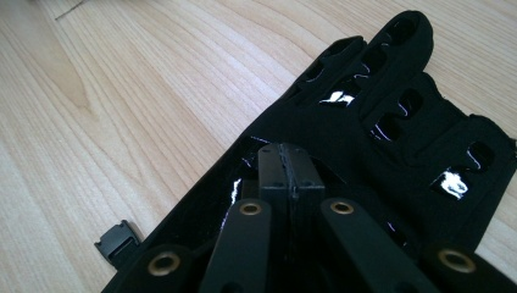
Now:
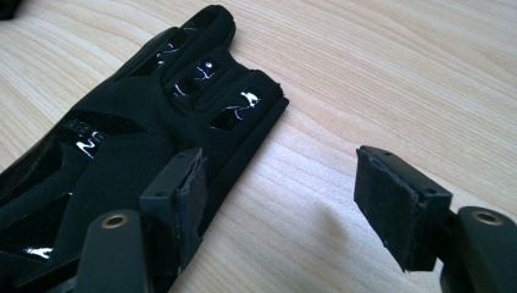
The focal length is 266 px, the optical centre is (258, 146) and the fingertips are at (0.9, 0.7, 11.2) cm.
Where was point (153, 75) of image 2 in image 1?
[348, 107]
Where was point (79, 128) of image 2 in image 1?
[262, 162]
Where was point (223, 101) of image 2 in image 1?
[445, 158]
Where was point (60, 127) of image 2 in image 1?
[236, 156]
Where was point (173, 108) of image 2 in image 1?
[378, 156]
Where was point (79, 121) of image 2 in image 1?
[261, 154]
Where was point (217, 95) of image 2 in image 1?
[432, 146]
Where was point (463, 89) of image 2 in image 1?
out of view
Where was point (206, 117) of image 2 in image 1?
[424, 177]
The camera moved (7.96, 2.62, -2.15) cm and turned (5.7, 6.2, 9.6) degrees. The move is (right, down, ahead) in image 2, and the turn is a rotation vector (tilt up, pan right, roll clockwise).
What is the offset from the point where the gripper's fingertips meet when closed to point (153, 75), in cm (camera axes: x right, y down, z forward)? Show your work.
In image 1: (348, 107)
Lens distortion: small
Without the rotation = (348, 107) rotated by (-5.7, -6.2, -9.6) degrees = (311, 123)
Parallax in x = 311 - 153 = 158 px
Pixels from centre = 311 - 258 = 53 px
Depth = (focal length * move right - pixels from centre * move ahead) / parallax = (266 * 7.96 - 53 * (-2.15)) / 158 = (2117.36 - (-113.95)) / 158 = 2231.31 / 158 = 14.1 cm
Right of the camera = (x - centre x) * depth / focal length = (153 - 258) * 14.1 / 266 = -5.6 cm
Down from the camera = (y - centre y) * depth / focal length = (75 - 146) * 14.1 / 266 = -3.8 cm
Offset = (right, down, depth) - fingertips = (-5.6, -3.8, 14.1) - (0.9, 0.7, 11.2) = (-6.5, -4.5, 2.9) cm
If I closed now, would that point be between the fingertips? no
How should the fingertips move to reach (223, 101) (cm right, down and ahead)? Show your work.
In image 1: (445, 158)
Lens distortion: small
Without the rotation = (445, 158) rotated by (-5.7, -6.2, -9.6) degrees = (407, 156)
Parallax in x = 407 - 223 = 184 px
Pixels from centre = 407 - 258 = 149 px
Depth = (focal length * move right - pixels from centre * move ahead) / parallax = (266 * 7.96 - 149 * (-2.15)) / 184 = (2117.36 - (-320.35)) / 184 = 2437.71 / 184 = 13.2 cm
Right of the camera = (x - centre x) * depth / focal length = (223 - 258) * 13.2 / 266 = -1.7 cm
Down from the camera = (y - centre y) * depth / focal length = (101 - 146) * 13.2 / 266 = -2.2 cm
Offset = (right, down, depth) - fingertips = (-1.7, -2.2, 13.2) - (0.9, 0.7, 11.2) = (-2.6, -2.9, 2.0) cm
If I closed now, would that point be between the fingertips? no
